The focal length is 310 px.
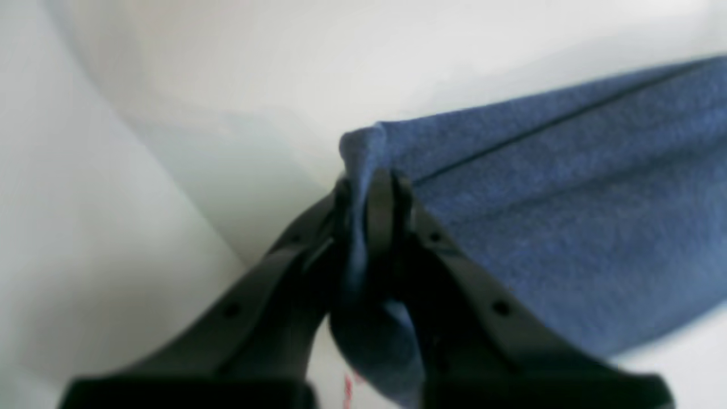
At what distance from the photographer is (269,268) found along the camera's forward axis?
0.073 m

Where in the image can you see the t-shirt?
(568,215)

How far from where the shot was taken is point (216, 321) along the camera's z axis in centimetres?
6.0

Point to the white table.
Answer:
[170, 113]

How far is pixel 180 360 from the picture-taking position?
51 millimetres

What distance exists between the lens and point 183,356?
0.171 ft

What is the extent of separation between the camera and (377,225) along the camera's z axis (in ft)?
0.316

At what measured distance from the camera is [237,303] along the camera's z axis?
64mm
